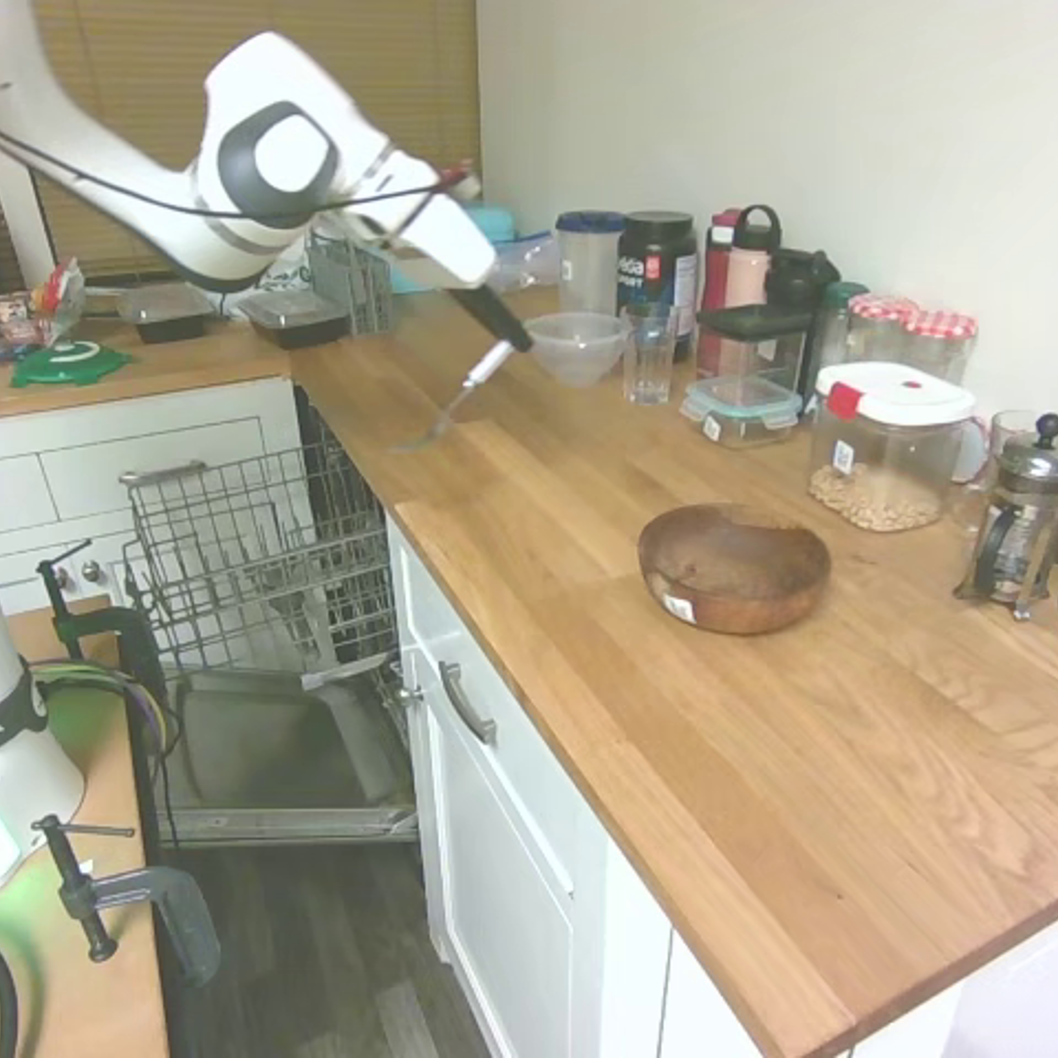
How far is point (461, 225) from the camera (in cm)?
72.8
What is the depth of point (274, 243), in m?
0.705
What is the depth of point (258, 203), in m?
0.658
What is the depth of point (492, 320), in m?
0.845
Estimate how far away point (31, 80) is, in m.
0.596
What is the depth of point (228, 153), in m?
0.646
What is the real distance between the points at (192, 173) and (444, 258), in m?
0.209
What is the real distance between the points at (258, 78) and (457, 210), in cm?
18.2
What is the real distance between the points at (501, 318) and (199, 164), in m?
0.296
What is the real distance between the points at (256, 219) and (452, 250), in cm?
15.8
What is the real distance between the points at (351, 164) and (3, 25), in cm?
25.5
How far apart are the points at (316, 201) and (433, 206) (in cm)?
9.9
